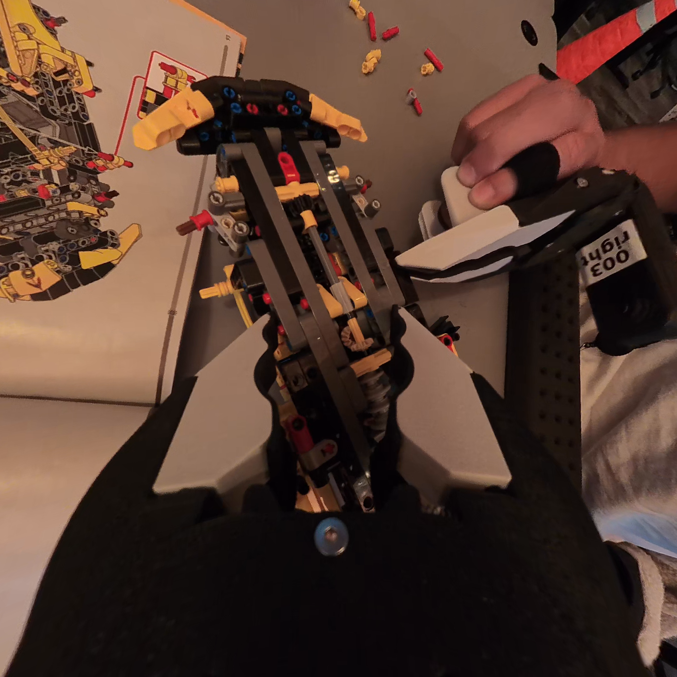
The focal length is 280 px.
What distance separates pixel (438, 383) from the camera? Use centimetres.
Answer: 8.8
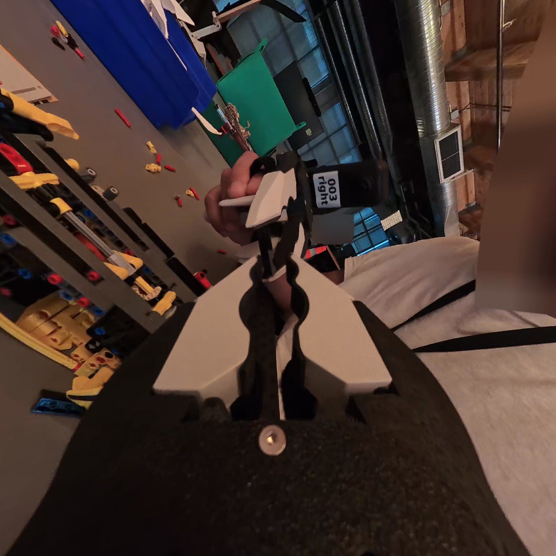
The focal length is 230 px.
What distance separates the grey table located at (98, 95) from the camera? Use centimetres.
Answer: 30.7
